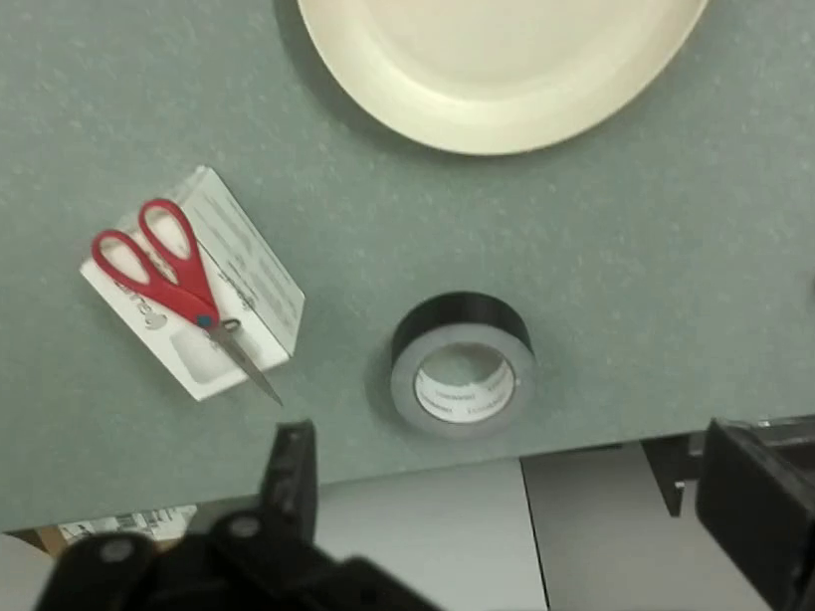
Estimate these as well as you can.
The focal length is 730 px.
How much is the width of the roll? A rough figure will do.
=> 0.11 metres
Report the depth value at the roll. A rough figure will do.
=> 0.62 metres
